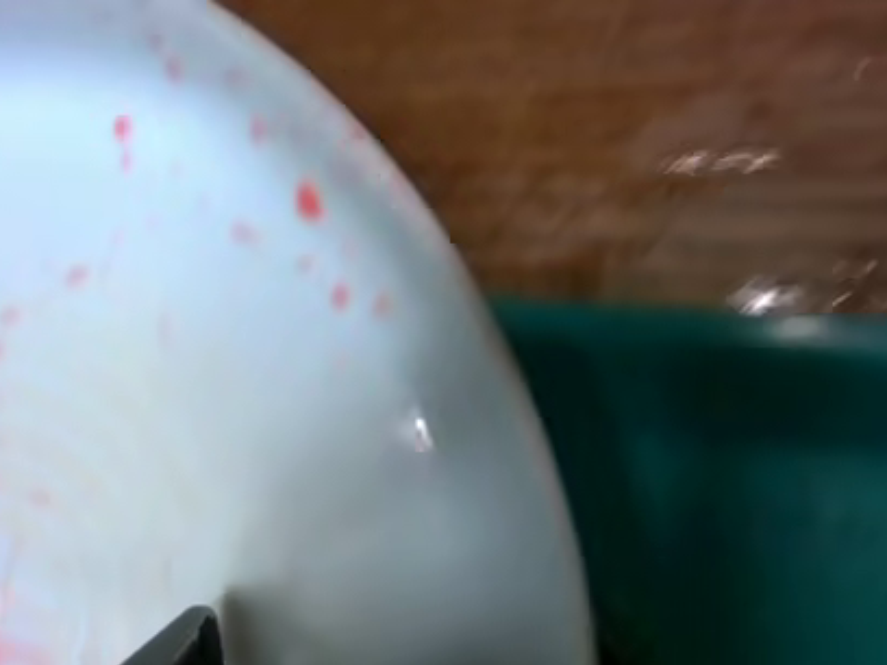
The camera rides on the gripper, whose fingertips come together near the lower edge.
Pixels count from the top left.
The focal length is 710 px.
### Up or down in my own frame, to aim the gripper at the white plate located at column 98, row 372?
up

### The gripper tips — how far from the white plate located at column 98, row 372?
roughly 2.3 in

